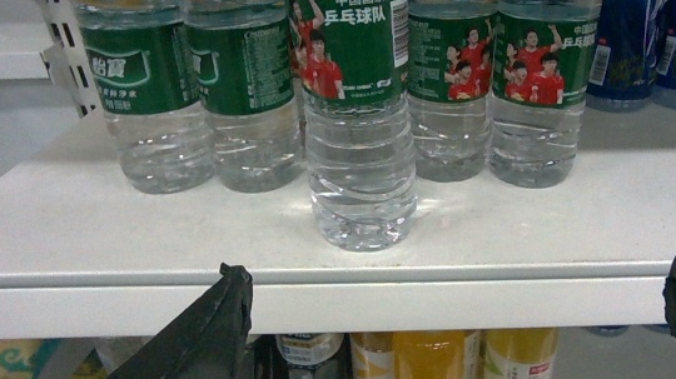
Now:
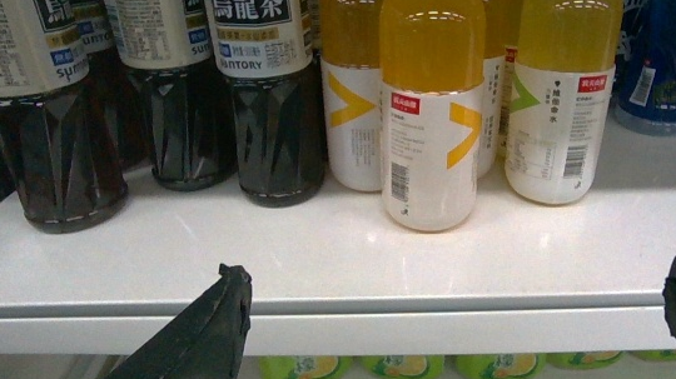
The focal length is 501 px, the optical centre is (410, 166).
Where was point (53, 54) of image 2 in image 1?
hidden
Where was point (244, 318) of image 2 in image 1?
on the gripper
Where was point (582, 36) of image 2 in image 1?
[532, 343]
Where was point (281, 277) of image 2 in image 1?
out of view
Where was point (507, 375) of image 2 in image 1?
out of view
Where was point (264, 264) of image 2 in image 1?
out of view
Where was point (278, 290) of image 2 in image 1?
out of view
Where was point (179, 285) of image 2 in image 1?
out of view
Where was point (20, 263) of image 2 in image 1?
out of view
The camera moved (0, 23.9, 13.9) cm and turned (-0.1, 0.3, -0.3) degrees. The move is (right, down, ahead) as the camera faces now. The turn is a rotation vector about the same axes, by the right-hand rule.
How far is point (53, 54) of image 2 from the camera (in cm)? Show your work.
Match in image 1: hidden, so can't triangulate
Estimated depth ≈ 29.1 cm
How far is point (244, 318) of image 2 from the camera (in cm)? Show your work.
Match in image 1: it moves with the camera, so can't triangulate
Estimated depth ≈ 9.8 cm
